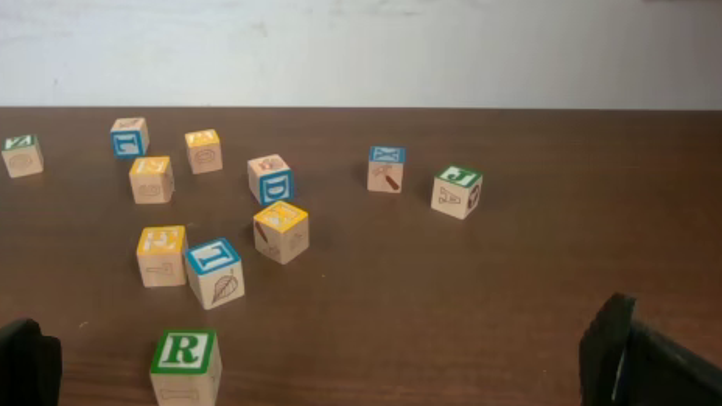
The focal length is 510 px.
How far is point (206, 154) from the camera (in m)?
0.491
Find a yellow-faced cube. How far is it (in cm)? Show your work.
Pixel: (280, 223)
Opposite edges: (281, 201), (281, 263)
Size in the image = 263 - 201 = 62 px
Actual size ~ 4.7 cm
Distance from the camera = focal length * actual size / size in the image = 510 * 4.7 / 62 = 38.7 cm
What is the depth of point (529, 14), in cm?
56.4
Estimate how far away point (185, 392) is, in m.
0.265
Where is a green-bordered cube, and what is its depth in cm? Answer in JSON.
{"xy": [187, 355], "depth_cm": 26.6}
